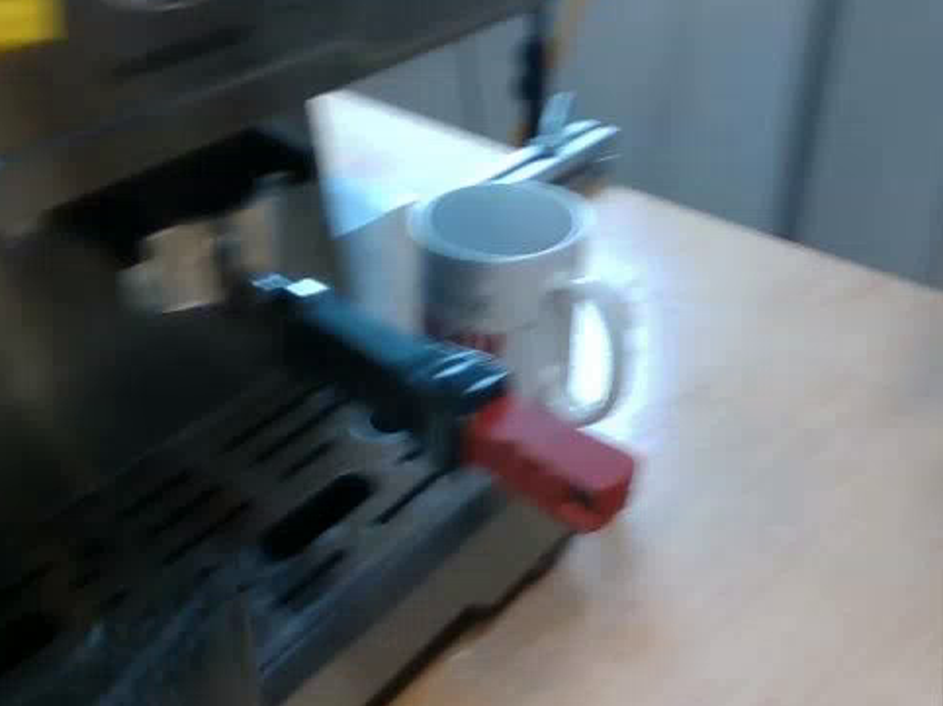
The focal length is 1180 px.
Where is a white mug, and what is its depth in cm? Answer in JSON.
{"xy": [503, 286], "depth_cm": 52.8}
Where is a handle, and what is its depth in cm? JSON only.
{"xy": [574, 292], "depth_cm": 53.7}
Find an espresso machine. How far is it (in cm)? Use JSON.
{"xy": [225, 501], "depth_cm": 44.6}
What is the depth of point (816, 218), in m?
1.378
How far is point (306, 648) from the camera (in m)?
0.388
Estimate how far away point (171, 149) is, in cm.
28.6
